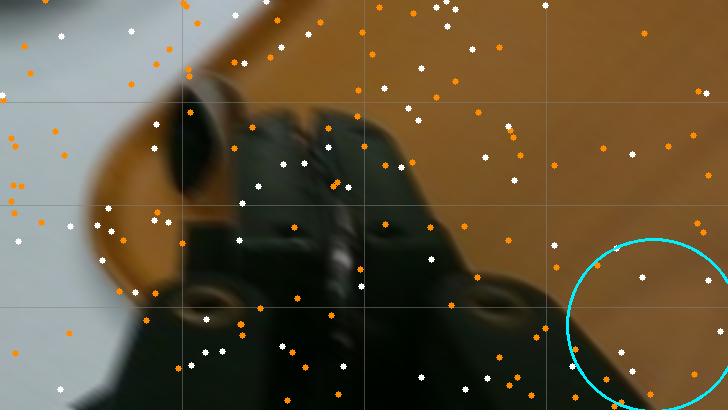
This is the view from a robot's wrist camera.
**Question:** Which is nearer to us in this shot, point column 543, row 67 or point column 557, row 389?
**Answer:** point column 557, row 389

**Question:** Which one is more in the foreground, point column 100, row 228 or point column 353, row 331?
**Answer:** point column 353, row 331

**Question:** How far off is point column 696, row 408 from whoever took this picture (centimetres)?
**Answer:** 19.1

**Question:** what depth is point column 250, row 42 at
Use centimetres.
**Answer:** 24.7

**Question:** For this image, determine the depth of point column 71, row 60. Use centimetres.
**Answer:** 26.8

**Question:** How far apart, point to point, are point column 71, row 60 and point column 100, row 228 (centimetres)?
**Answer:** 8.2

